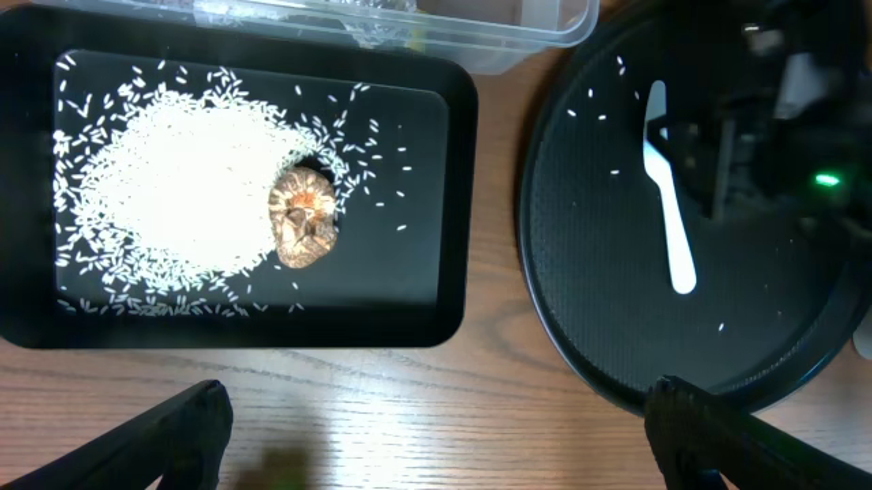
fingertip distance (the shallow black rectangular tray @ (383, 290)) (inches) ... 9.1
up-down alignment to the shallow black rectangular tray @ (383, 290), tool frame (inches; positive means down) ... 3.9
